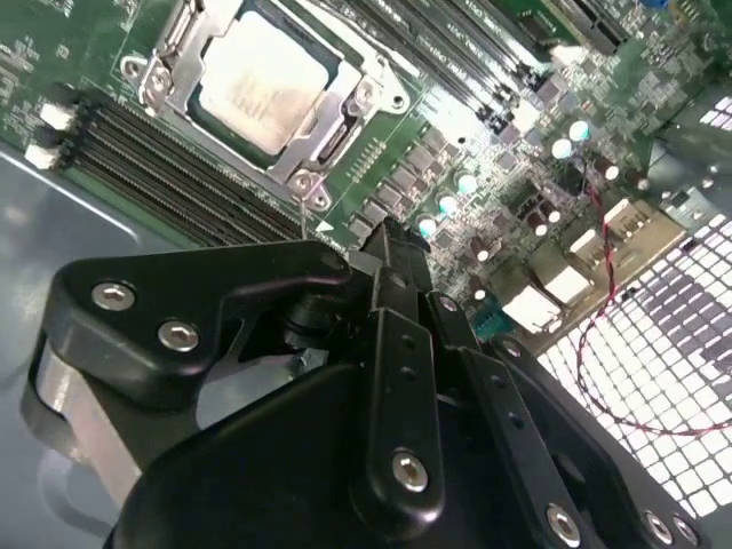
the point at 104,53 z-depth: 18.0 centimetres.
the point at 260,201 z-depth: 21.0 centimetres.
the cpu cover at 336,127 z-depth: 18.8 centimetres.
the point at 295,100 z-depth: 18.1 centimetres.
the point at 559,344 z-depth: 20.0 centimetres.
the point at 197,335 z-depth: 7.1 centimetres.
